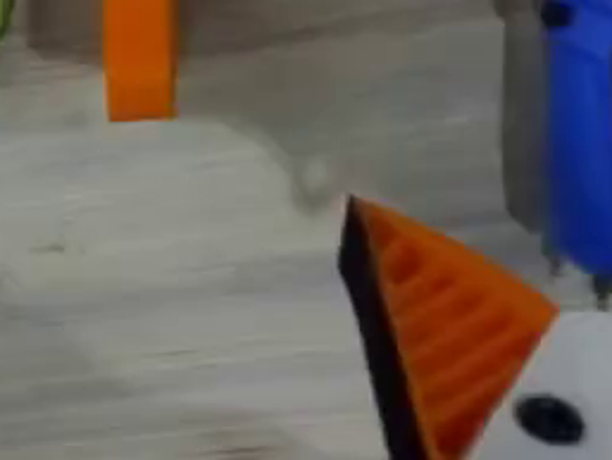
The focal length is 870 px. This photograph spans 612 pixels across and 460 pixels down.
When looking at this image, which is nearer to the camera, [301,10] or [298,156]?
[301,10]

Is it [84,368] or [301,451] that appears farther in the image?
[301,451]

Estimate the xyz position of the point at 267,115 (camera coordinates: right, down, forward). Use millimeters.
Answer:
(-16, -46, 353)

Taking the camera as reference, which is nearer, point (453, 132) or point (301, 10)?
point (301, 10)

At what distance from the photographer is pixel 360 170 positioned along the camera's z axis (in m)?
0.371

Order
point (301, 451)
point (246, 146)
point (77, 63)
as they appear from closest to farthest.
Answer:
point (77, 63), point (246, 146), point (301, 451)

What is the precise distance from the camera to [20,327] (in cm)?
38.9

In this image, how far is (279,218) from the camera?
0.377 metres

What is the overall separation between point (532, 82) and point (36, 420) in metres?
0.272

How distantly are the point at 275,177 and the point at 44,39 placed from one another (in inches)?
4.36

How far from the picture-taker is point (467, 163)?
1.231 ft

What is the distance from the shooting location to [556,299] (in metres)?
0.416

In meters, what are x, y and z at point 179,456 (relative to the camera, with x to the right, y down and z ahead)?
(-0.063, 0.113, 0.437)

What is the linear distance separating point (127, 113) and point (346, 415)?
0.233m

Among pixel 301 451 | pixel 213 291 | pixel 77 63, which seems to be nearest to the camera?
pixel 77 63

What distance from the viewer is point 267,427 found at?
434 mm

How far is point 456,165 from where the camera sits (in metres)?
0.375

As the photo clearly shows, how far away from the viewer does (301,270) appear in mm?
392

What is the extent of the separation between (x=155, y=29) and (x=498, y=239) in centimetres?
20.2

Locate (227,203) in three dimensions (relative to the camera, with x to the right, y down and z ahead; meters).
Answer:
(-0.034, -0.011, 0.371)

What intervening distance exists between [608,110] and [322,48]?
10.3cm

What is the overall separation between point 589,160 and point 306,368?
159 mm

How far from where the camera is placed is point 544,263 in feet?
1.327
